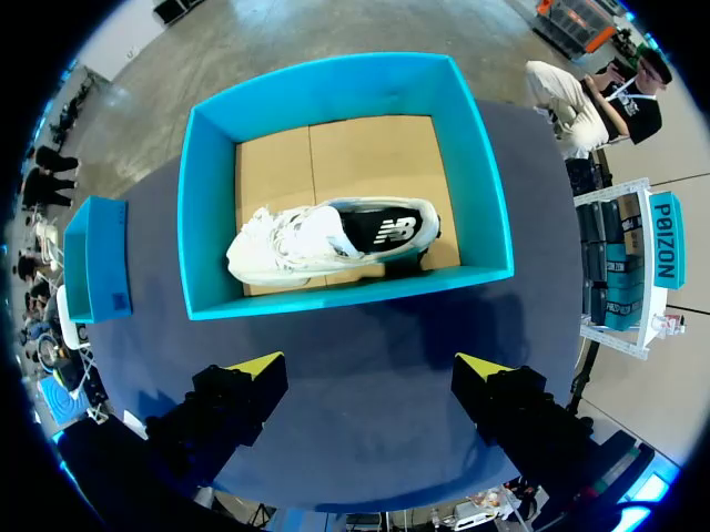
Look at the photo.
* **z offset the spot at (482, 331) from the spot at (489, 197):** 13 cm
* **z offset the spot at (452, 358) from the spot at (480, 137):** 15 cm
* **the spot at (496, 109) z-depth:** 34 cm
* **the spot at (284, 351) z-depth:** 36 cm
